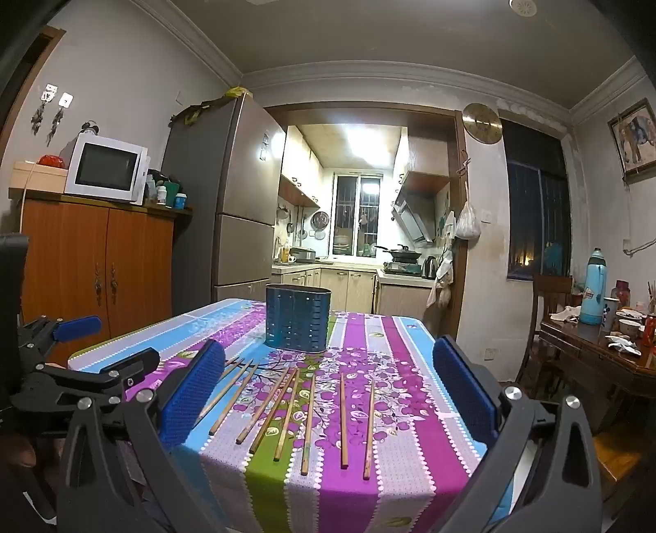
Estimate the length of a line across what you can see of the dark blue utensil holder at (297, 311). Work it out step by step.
Physical span ≈ 14.0 cm
Opposite edges: (266, 315), (327, 321)
Span in the image = √((327 − 266)² + (321 − 315)²) = 61 px
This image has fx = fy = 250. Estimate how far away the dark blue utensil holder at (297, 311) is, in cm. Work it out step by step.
Distance = focal length × physical span ÷ span in the image = 250 × 14.0 ÷ 61 = 57.4 cm
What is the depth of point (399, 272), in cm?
241.8
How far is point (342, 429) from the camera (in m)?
0.283
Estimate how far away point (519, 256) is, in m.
1.506
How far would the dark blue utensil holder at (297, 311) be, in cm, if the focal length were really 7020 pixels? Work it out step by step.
Distance = focal length × physical span ÷ span in the image = 7020 × 14.0 ÷ 61 = 1611.1 cm
